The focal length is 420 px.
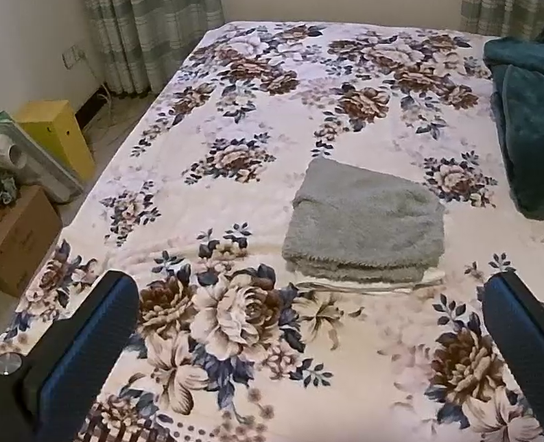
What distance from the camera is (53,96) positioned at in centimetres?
167.5

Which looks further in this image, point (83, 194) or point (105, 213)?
point (83, 194)

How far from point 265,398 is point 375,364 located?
17.9 cm

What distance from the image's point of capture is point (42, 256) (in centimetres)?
135.3

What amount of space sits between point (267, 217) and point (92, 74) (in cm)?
155.0

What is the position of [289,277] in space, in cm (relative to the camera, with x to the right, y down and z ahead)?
(3.1, 10.1, 74.7)

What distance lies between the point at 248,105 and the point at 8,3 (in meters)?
1.112

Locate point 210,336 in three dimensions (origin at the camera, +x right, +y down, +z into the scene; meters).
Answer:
(-0.103, 0.193, 0.678)

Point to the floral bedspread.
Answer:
(251, 112)

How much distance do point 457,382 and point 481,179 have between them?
495 mm

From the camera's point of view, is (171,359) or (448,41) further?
(448,41)

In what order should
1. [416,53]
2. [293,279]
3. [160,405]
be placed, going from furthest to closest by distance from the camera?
[416,53] → [293,279] → [160,405]

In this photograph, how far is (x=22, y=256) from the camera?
4.159ft

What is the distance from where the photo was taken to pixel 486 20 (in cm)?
137.4

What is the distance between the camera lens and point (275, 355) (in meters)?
0.651

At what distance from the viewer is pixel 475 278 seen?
725mm

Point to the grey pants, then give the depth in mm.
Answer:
(365, 225), 677 mm

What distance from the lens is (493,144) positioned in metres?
0.960

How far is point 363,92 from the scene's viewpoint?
3.750 feet
